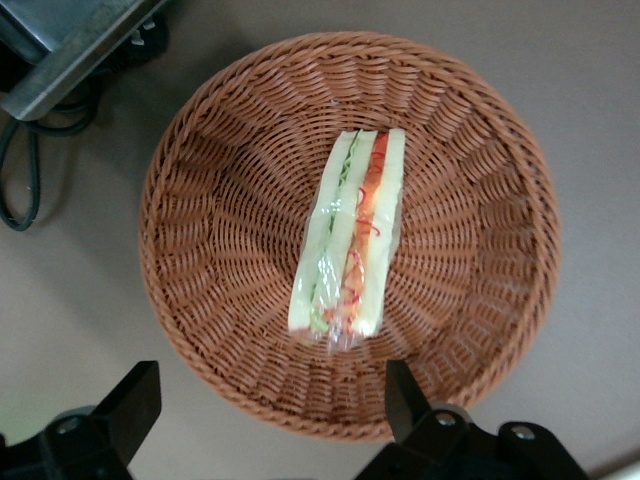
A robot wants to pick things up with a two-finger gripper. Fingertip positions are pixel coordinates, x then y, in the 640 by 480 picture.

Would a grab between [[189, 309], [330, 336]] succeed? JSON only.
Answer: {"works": false, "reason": "finger_hits_object"}

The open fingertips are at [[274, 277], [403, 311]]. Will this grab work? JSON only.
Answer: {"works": true}

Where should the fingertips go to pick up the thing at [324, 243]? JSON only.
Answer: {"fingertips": [[279, 315], [412, 265]]}

